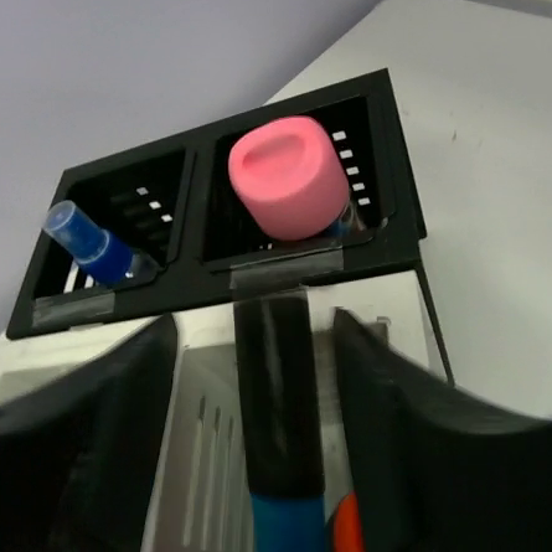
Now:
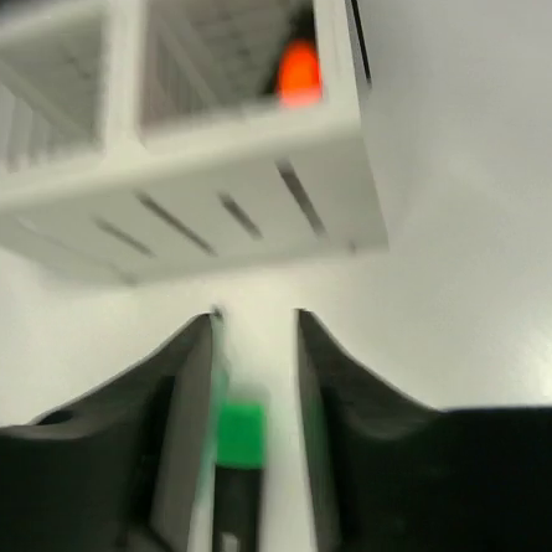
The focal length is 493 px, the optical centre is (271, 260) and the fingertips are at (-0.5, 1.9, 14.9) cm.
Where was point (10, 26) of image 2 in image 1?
[32, 352]
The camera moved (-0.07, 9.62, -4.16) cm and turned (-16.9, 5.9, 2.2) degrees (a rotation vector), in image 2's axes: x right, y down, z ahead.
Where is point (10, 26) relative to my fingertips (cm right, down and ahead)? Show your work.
Same point in image 1: (32, 352)
Lens distortion: small
Without the rotation = (32, 352) rotated by (16.9, -5.9, -2.2) degrees = (-29, 217)
Shift in y = 217 − 26 = 191 px
Pixels from centre = 217 − 260 = -43 px
Depth = (focal length × move down − pixels from centre × move ahead) / shift = (493 × 9.62 − (-43) × (-4.16)) / 191 = (4742.66 − 178.88) / 191 = 4563.78 / 191 = 23.9 cm
Right of the camera ≈ -12.9 cm
Down from the camera ≈ -11.5 cm
From the fingertips = (right, down, depth) − fingertips = (-12.9, -11.5, 23.9) − (-0.5, 1.9, 14.9) = (-12.4, -13.4, 9.0) cm
Between the fingers? no
